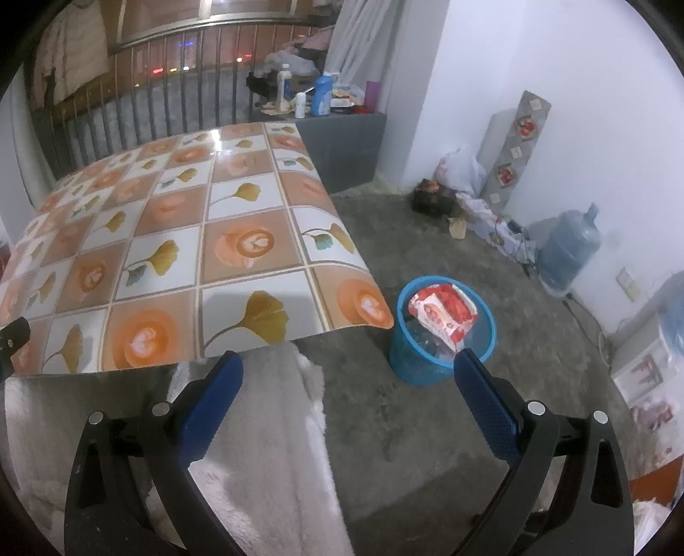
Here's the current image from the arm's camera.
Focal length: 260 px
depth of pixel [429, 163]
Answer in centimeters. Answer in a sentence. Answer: I'd say 124.2 cm.
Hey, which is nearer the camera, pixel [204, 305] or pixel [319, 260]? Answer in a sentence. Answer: It looks like pixel [204, 305] is nearer.
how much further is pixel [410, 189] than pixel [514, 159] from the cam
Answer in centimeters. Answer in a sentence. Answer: Pixel [410, 189] is farther by 32.0 cm.
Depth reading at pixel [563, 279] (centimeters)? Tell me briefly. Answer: About 93.9 cm.
